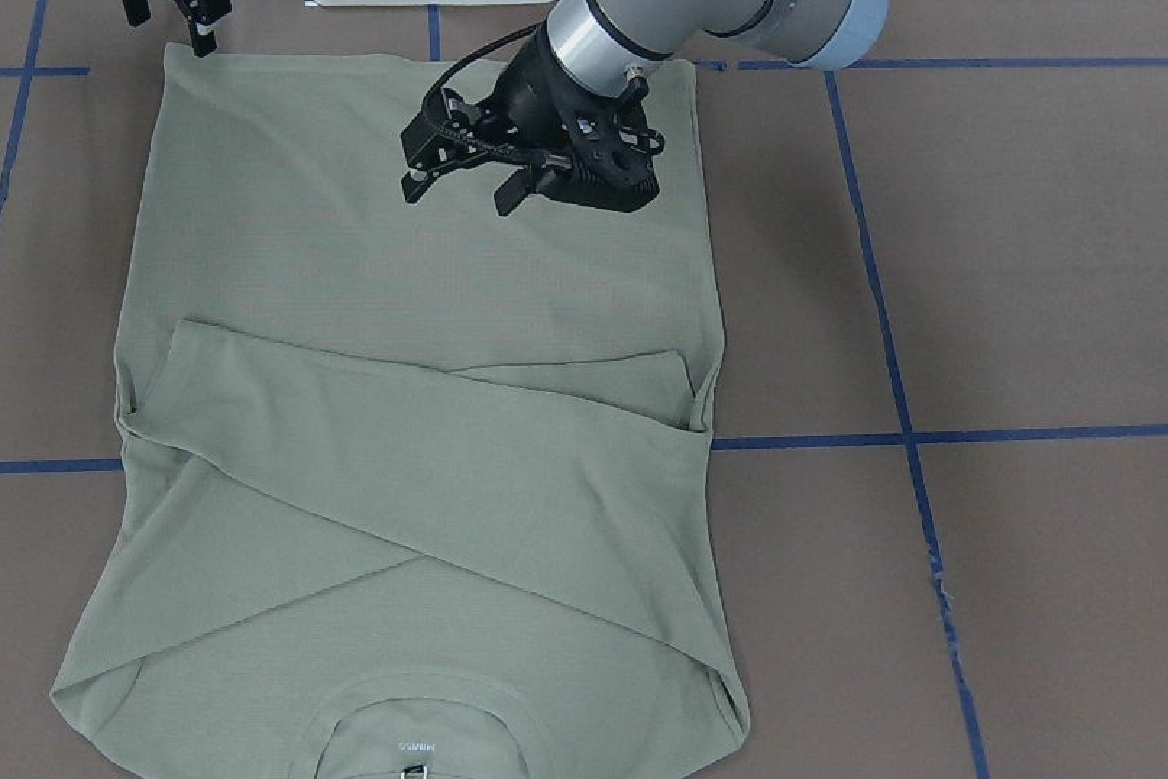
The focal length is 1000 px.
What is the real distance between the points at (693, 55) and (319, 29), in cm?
38.2
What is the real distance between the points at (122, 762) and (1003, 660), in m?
0.672
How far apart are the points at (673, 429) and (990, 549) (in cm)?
27.5
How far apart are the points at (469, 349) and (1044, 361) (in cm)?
51.2
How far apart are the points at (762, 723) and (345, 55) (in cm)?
71.7
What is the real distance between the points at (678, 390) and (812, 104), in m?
0.355
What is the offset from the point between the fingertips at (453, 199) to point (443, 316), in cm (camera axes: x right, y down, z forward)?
-1.5, 9.1, 10.4
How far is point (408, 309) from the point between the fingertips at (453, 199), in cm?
14.1
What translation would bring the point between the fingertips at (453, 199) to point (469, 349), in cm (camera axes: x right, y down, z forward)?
0.9, 12.0, 9.4
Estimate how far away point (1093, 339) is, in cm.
91.0
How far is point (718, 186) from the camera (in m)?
0.960
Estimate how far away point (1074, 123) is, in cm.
101.1
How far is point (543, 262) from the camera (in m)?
0.908
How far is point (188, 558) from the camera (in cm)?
78.4
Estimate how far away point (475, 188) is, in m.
0.937
